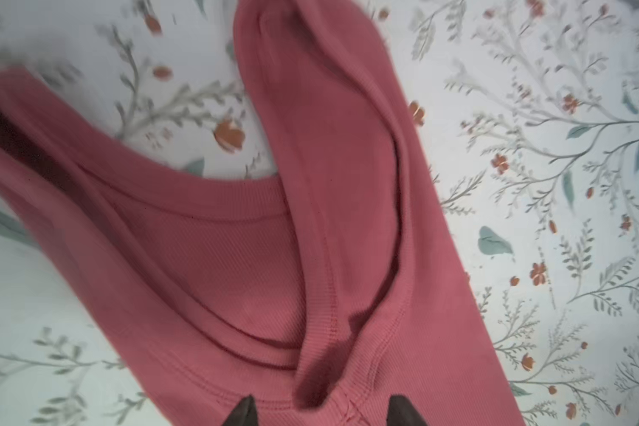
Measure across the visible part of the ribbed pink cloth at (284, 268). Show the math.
Real span: about 18.9 cm
Endpoints: (107, 337), (440, 209)
Span in the image = sqrt((440 - 107)^2 + (337 - 209)^2) = 357 px
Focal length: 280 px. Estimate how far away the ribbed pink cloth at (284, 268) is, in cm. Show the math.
Depth = focal length * real span / span in the image = 280 * 18.9 / 357 = 14.8 cm
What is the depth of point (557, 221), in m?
0.22
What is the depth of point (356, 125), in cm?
16.9
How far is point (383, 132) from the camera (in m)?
0.17
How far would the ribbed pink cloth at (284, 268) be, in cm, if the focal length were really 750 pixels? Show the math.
Depth = focal length * real span / span in the image = 750 * 18.9 / 357 = 39.7 cm
